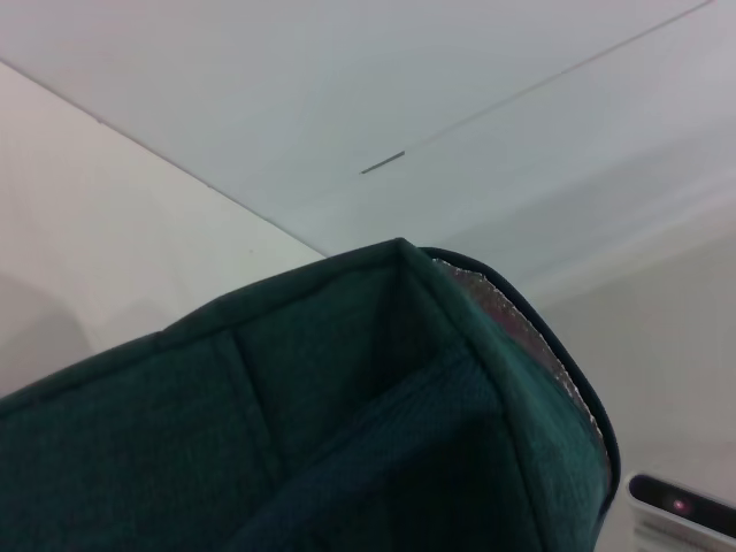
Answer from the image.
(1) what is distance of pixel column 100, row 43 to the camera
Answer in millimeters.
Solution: 376 mm.
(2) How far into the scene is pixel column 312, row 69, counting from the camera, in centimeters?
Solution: Approximately 44.9 cm.
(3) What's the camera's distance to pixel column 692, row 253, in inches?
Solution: Estimated at 51.7 in.
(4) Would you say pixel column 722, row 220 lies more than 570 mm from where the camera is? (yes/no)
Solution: yes
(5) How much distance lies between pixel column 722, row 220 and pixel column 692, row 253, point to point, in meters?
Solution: Just about 0.177 m.
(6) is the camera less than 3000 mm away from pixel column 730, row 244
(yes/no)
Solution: yes
